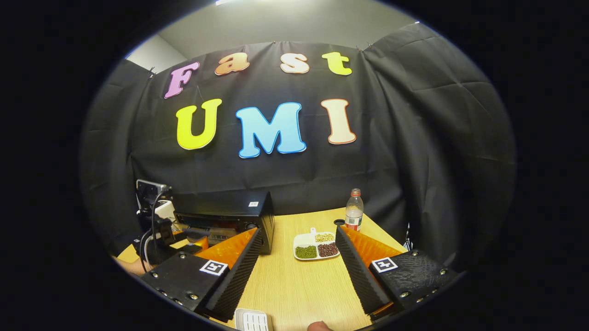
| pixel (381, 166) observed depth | 0.767 m |
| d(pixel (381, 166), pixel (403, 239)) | 0.610 m |
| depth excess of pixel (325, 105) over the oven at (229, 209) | 0.351 m |
